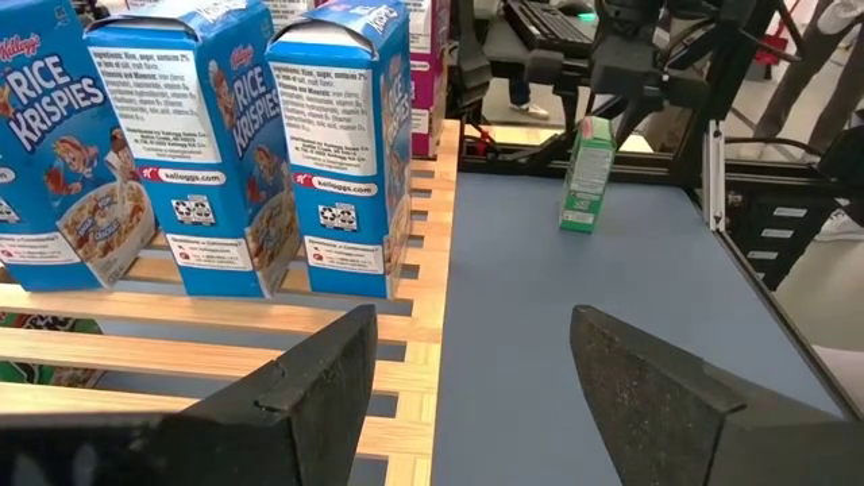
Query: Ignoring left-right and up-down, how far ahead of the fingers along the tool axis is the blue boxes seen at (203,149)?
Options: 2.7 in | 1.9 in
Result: 2.7 in
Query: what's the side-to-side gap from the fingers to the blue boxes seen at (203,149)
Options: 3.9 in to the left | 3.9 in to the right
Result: 3.9 in to the left
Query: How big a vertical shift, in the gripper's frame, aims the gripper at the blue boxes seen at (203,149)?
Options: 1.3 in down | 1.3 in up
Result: 1.3 in up
